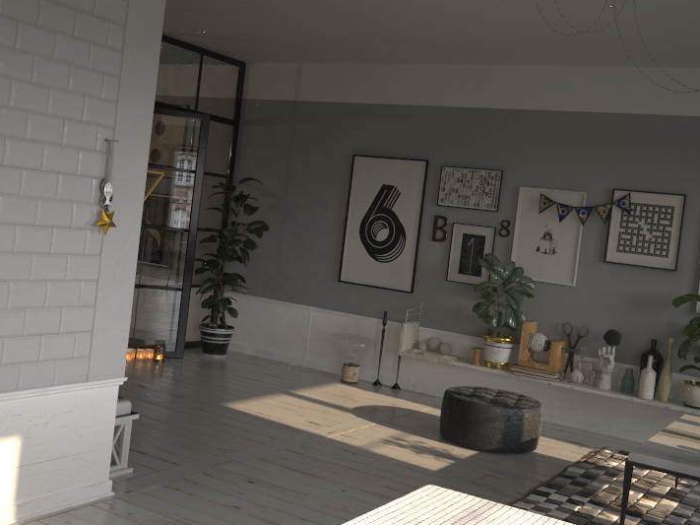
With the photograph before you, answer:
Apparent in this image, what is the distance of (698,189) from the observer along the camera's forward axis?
6747 millimetres

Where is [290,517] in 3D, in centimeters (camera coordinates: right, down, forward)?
(-29, 126, 436)

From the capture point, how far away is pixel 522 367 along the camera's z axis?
7.18 meters

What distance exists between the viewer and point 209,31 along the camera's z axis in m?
7.66

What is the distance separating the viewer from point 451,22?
6.24 meters

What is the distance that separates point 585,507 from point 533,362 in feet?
7.29

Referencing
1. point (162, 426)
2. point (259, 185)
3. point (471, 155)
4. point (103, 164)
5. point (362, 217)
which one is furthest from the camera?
point (259, 185)

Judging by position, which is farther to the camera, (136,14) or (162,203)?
(162,203)

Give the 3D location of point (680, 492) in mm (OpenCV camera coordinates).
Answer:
(2096, 1459, 5498)

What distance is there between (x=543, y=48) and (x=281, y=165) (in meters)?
3.15

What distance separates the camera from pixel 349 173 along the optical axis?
844cm

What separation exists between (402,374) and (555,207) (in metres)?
2.11

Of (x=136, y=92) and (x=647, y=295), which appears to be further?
(x=647, y=295)

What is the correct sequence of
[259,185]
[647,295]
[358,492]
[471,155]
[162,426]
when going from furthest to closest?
[259,185]
[471,155]
[647,295]
[162,426]
[358,492]

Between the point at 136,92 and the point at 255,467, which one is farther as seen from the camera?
the point at 255,467

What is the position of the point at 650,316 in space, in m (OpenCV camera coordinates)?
(2.41, 0.43, 6.93)

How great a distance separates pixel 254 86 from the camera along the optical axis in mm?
9068

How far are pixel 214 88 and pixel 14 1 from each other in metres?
5.26

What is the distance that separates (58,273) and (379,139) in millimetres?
4772

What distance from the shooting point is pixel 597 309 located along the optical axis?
715 centimetres

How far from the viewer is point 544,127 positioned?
741 cm

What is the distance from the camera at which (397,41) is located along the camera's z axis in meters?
7.15

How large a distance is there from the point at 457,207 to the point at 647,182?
65.8 inches
